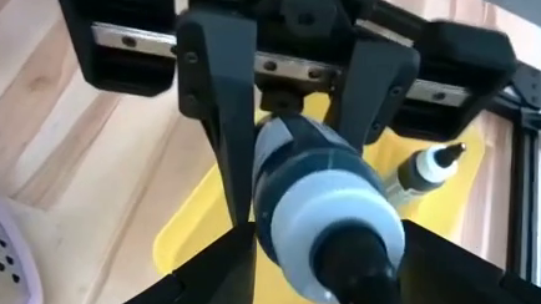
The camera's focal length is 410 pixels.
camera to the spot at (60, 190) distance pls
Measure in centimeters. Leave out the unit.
33.2
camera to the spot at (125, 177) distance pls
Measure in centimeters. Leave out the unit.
34.8
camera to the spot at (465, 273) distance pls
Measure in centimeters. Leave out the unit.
7.1
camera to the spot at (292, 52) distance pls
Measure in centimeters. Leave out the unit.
18.2
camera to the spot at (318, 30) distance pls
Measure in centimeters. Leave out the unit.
17.3
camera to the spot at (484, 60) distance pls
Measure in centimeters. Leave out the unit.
16.9
